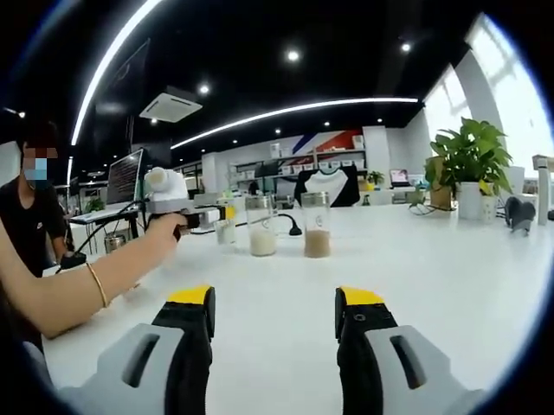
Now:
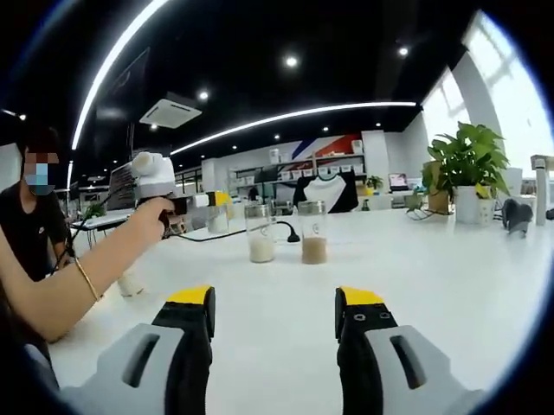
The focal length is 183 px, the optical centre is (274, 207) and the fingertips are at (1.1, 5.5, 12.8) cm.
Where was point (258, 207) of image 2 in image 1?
[259, 198]
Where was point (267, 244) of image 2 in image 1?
[268, 237]
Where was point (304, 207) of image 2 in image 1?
[307, 198]
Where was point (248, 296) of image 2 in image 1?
[249, 290]
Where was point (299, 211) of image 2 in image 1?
[302, 203]
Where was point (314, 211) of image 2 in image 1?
[318, 202]
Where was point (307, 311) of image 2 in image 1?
[310, 307]
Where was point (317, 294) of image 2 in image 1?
[318, 289]
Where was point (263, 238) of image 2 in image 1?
[264, 230]
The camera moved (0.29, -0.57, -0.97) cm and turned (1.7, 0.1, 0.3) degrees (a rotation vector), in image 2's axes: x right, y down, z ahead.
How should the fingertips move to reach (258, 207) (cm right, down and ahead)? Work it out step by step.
In image 1: (259, 198)
Lens distortion: small
Without the rotation = (259, 198) rotated by (-1.7, -0.1, -0.3) degrees = (259, 204)
Parallax in y = 204 - 207 = -3 px, too small to triangulate
Depth by eye ~ 37.1 cm
Right of the camera = (x - centre x) * depth / focal length = (258 - 274) * 37.1 / 183 = -3.2 cm
Down from the camera = (y - centre y) * depth / focal length = (207 - 207) * 37.1 / 183 = 0.0 cm
Offset = (right, down, depth) - fingertips = (-3.2, 0.0, 37.1) - (1.1, 5.5, 12.8) = (-4.3, -5.5, 24.3) cm
Between the fingers? no
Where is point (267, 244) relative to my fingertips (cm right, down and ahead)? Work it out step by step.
In image 1: (268, 237)
Lens distortion: small
Without the rotation = (268, 237) rotated by (-1.7, -0.1, -0.3) degrees = (268, 243)
Parallax in x = 268 - 267 = 1 px, too small to triangulate
Depth by eye ~ 37.6 cm
Right of the camera ~ -1.6 cm
Down from the camera ~ 7.6 cm
Offset = (right, down, depth) - fingertips = (-1.6, 7.6, 37.6) - (1.1, 5.5, 12.8) = (-2.7, 2.1, 24.8) cm
Between the fingers? no
